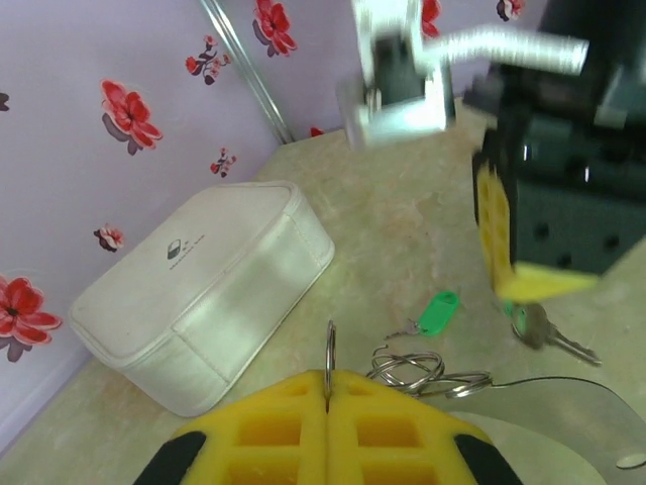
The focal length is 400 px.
I'd like to know the width of the white case at (x=187, y=308).
23.6 cm
Give me the range from the camera to the white case at (x=187, y=308).
34.6 cm
